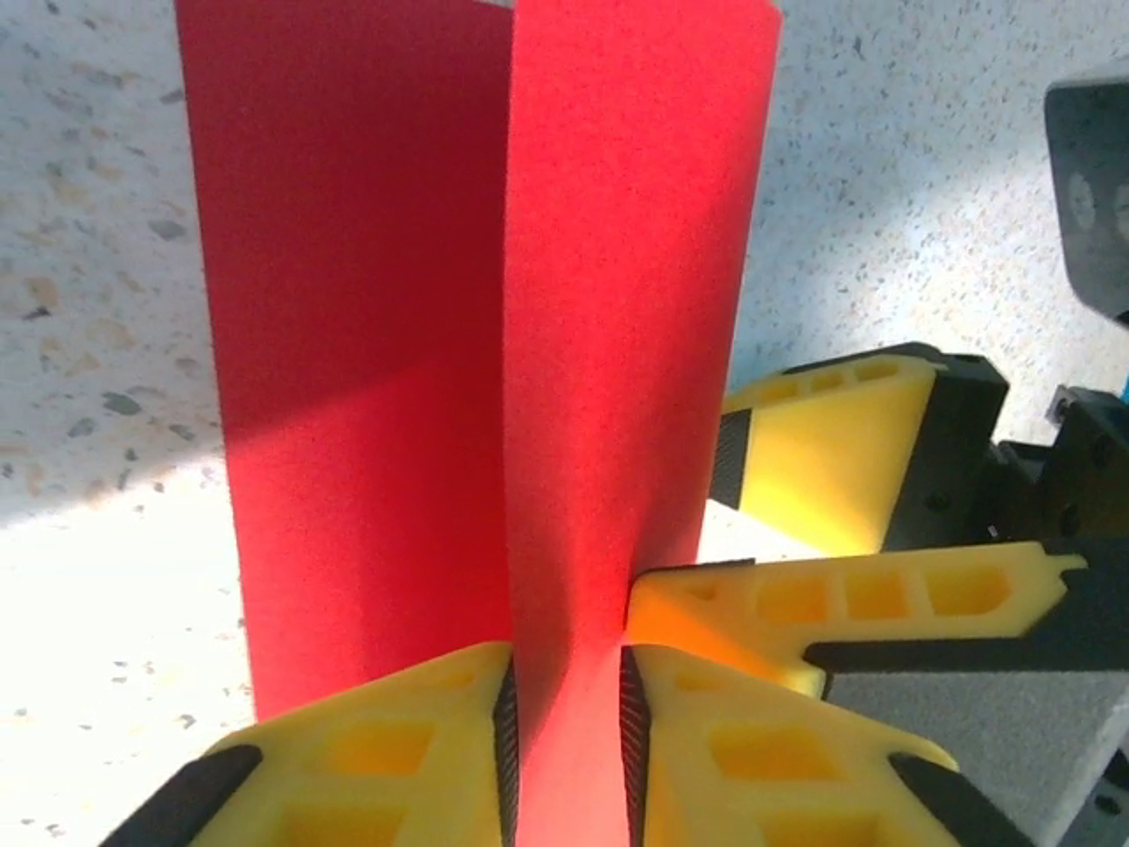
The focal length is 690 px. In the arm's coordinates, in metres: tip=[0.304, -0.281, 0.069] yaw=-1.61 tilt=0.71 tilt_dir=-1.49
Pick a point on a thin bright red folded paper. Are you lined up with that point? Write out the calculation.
Thin bright red folded paper: at (618, 265)
Going straight down, the gripper lands at: (537, 643)
Offset right in the picture ≈ 0.017 m
Offset up in the picture ≈ 0.052 m
Picture right, in the arm's axes = (cos(yaw), sin(yaw)) = (cos(-1.61), sin(-1.61)) = (-0.039, -0.999)
Picture up, in the arm's axes = (-sin(yaw), cos(yaw)) = (0.999, -0.039)
Move = offset right × picture right + offset up × picture up = 0.017 × (-0.039, -0.999) + 0.052 × (0.999, -0.039) = (0.051, -0.019) m
Goal = tip + move = (0.304, -0.281) + (0.051, -0.019) = (0.355, -0.300) m
Length of the move = √(0.051² + (-0.019)²) = 0.054 m
Lined up (within 0.02 m)? 0.054 ≥ 0.02, so no
